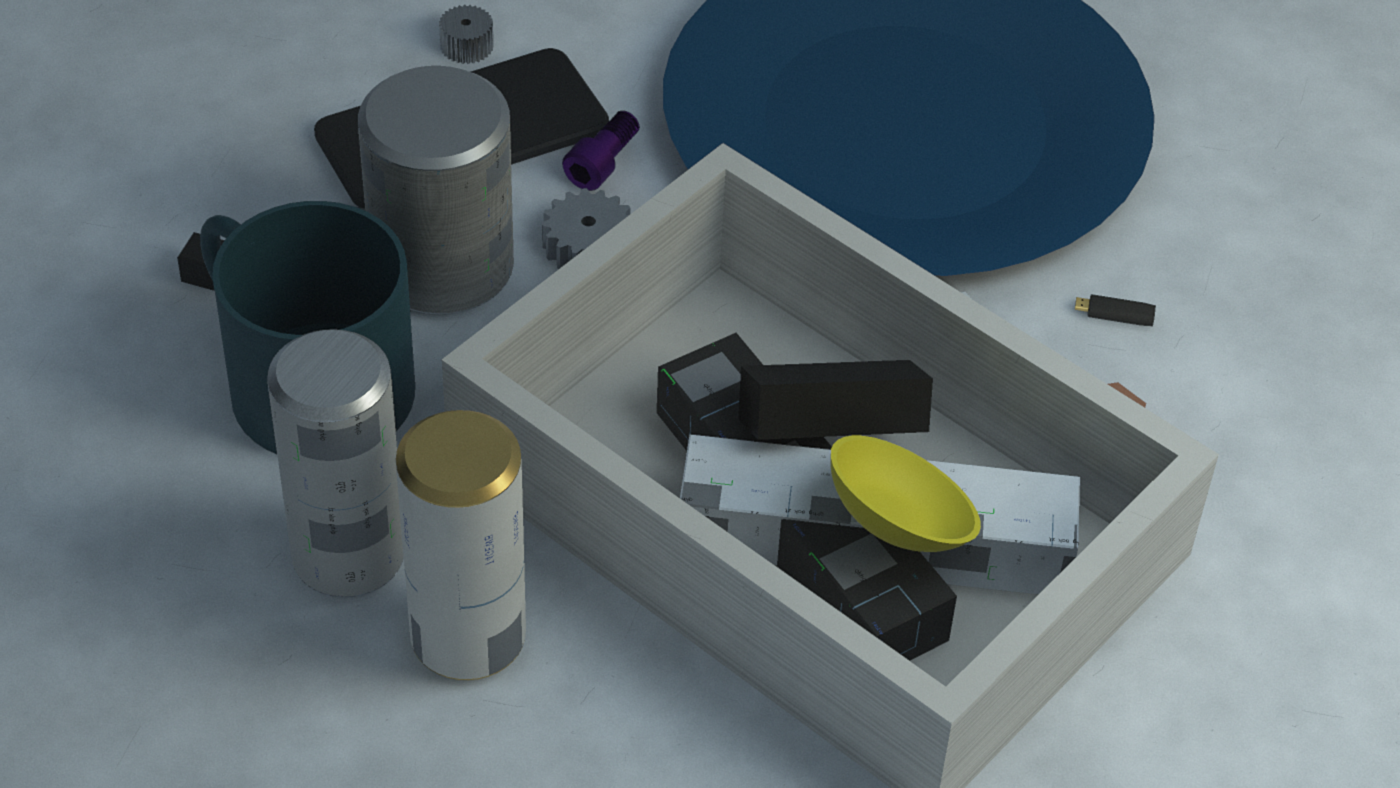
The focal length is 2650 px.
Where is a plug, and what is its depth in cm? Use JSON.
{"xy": [1117, 310], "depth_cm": 136.2}
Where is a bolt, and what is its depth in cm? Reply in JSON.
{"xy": [599, 152], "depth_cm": 140.4}
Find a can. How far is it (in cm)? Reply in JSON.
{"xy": [463, 543], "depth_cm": 112.6}
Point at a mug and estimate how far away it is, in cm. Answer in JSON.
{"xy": [305, 293], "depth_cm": 132.4}
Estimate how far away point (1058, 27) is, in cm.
149.6
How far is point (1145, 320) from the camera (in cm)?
136.1
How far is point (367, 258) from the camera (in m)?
1.30
